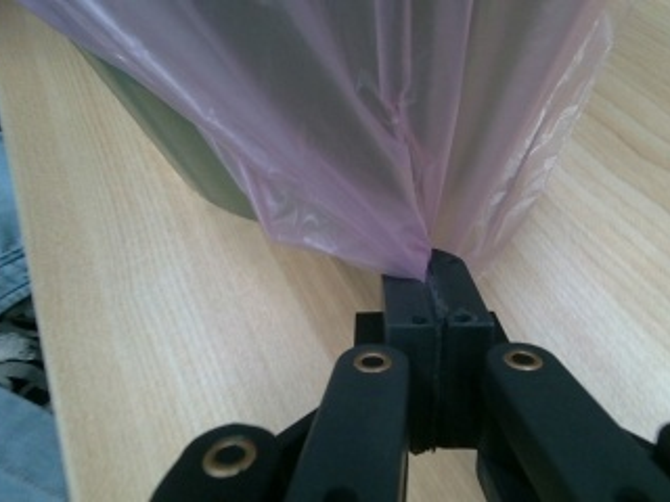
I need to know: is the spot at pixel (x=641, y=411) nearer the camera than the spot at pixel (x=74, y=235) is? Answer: yes
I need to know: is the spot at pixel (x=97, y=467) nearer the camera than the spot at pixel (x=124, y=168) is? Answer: yes
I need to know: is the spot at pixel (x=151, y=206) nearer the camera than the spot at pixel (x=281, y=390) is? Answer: no
